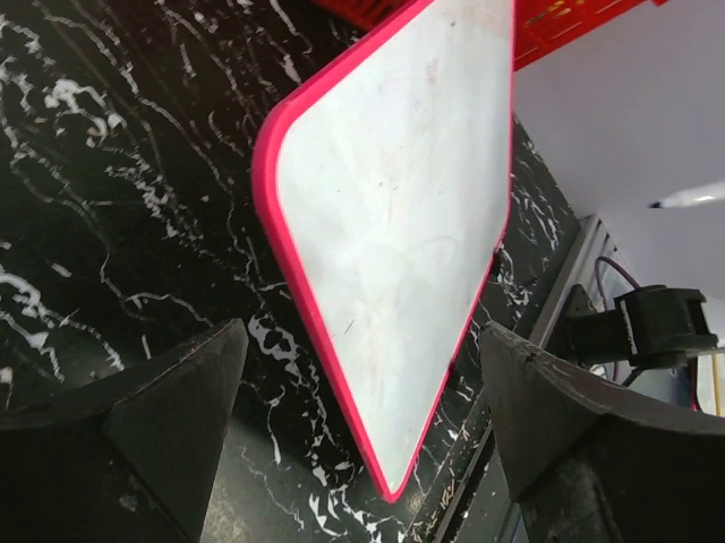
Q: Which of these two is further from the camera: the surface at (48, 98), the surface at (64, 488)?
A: surface at (48, 98)
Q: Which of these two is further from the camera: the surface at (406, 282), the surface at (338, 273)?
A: surface at (406, 282)
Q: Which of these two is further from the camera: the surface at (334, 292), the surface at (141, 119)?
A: surface at (141, 119)
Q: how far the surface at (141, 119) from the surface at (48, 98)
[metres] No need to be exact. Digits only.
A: 0.05
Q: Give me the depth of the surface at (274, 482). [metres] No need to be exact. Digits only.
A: 0.28
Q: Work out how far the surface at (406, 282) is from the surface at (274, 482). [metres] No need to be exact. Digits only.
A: 0.16
